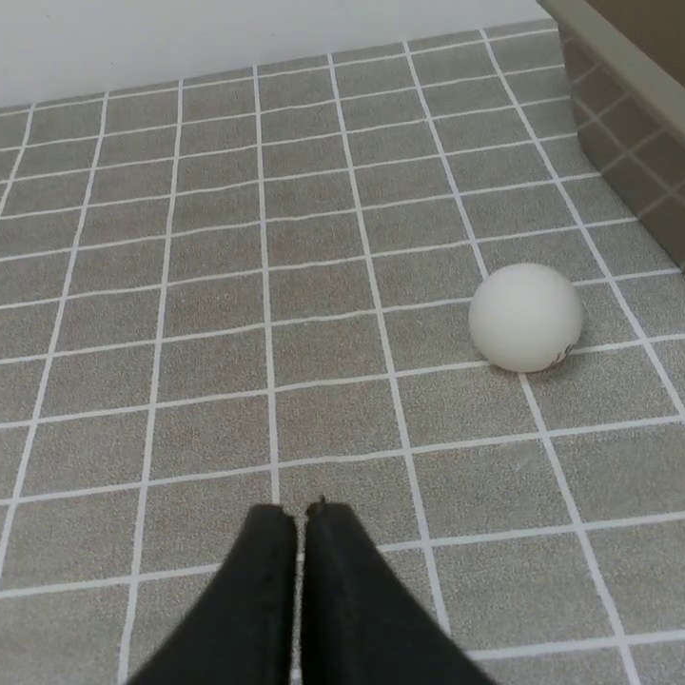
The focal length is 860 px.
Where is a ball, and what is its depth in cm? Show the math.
Pixel: (524, 317)
Opposite edges: (469, 318), (582, 318)
Span in pixels = 582 - 469 = 113 px
True span ~ 3.9 cm
Depth = focal length * true span / span in pixels = 860 * 3.9 / 113 = 29.7 cm
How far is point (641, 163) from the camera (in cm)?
35.2
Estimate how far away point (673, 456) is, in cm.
28.8
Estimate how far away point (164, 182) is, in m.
0.467
